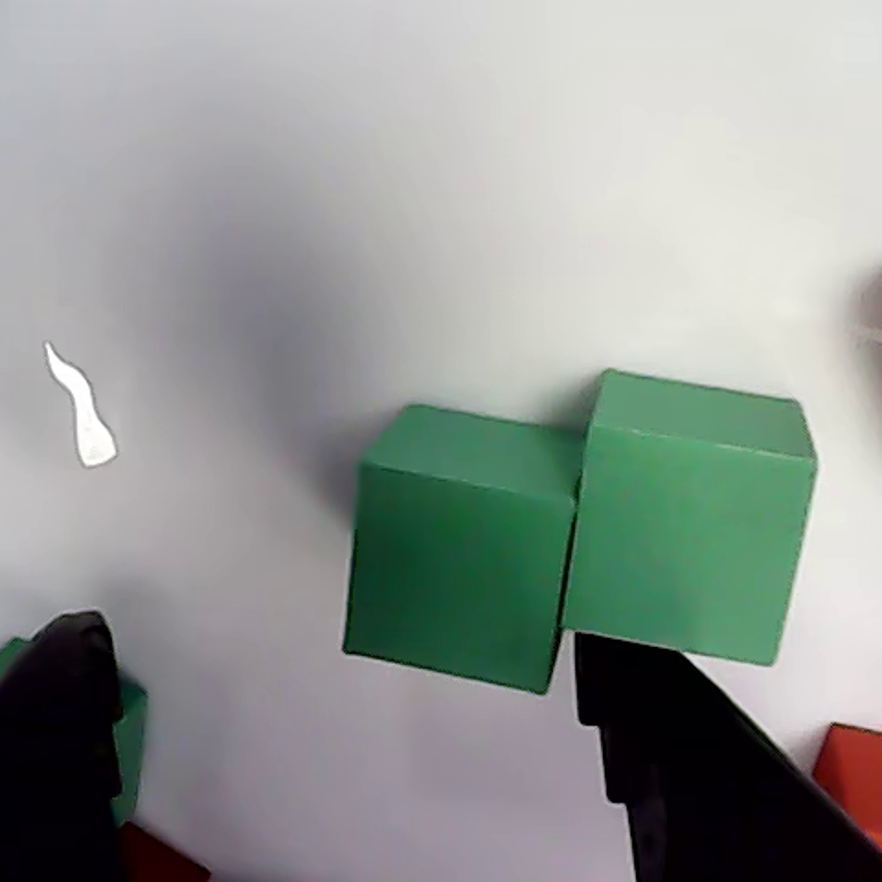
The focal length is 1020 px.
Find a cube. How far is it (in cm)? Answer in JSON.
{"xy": [697, 478], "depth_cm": 8.6}
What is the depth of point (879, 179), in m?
0.09
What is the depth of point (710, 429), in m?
0.09
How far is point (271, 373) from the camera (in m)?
0.11
